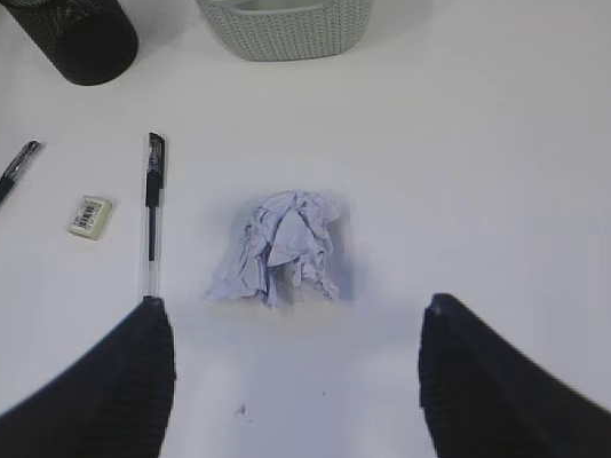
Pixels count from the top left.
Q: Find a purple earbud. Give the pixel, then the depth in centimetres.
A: purple earbud not visible
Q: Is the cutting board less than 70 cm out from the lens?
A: no cutting board in this image
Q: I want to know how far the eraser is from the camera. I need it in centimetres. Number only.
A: 44.6
